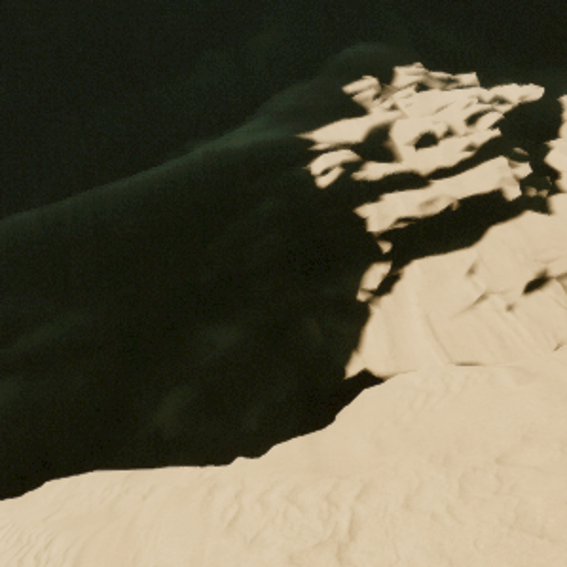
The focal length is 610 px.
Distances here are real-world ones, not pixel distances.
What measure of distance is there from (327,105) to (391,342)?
743 centimetres

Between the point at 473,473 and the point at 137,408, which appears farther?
the point at 137,408

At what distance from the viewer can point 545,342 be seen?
12.1 metres

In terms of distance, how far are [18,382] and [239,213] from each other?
6.94 meters

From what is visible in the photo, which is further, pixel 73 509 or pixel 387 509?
pixel 73 509

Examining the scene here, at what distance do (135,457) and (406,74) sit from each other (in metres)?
12.6

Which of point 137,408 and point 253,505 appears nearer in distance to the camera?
point 253,505

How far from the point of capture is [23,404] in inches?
533

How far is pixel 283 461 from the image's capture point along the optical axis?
275 inches

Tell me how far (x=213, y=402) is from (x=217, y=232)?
4.71 meters

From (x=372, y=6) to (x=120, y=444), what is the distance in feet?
49.7

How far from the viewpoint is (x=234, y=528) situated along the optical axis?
18.1 ft

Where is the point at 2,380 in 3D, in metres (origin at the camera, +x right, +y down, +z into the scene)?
(-6.90, 2.41, 14.13)

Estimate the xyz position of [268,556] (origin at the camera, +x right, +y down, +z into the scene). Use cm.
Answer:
(-14, 236, 494)

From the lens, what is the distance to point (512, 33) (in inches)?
812

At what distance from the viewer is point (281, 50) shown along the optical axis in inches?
759

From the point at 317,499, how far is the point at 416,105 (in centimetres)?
1360

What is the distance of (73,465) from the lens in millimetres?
13157

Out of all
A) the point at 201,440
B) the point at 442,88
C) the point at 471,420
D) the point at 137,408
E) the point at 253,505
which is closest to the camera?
the point at 253,505

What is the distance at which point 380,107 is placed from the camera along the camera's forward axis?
56.4 feet

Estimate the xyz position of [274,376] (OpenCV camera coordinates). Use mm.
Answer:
(-254, 2187, 13649)

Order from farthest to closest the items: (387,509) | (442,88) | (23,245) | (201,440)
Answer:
(442,88) > (23,245) > (201,440) > (387,509)

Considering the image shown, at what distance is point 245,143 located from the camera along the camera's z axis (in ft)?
50.3
